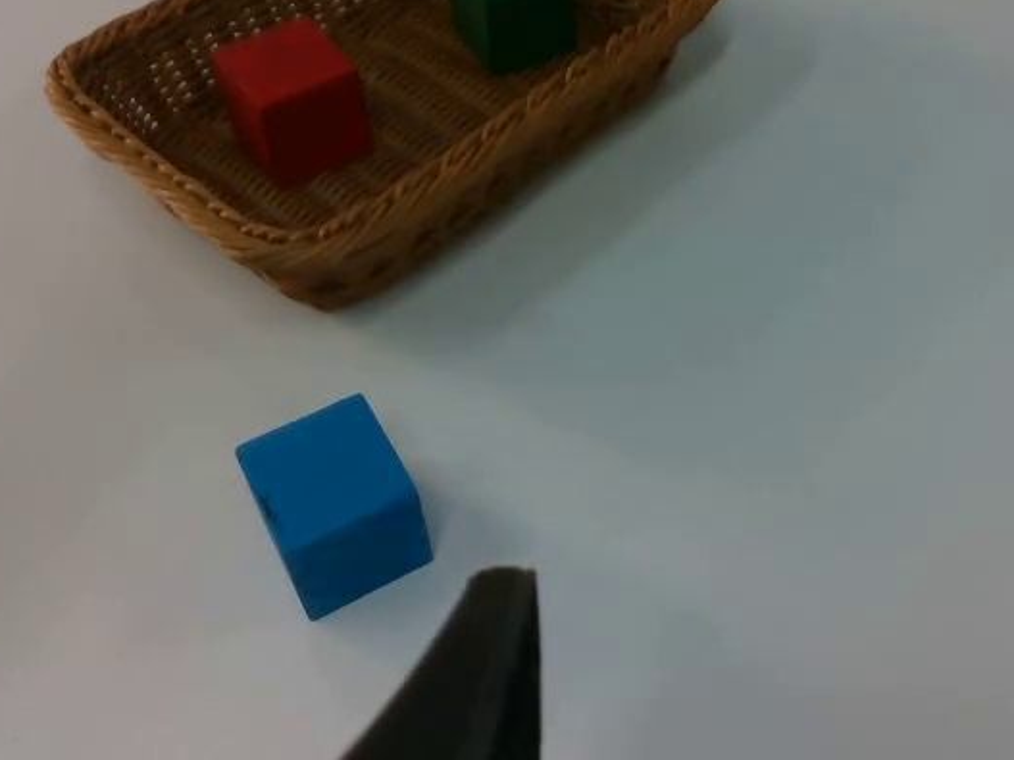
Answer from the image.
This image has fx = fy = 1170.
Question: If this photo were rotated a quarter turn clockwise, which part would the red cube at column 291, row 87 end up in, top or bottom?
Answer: top

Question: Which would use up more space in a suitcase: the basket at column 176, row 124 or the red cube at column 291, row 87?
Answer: the basket

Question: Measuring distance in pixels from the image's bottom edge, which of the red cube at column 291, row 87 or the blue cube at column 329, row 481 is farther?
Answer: the red cube

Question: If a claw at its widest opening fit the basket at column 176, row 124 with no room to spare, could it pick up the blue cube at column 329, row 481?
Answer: yes

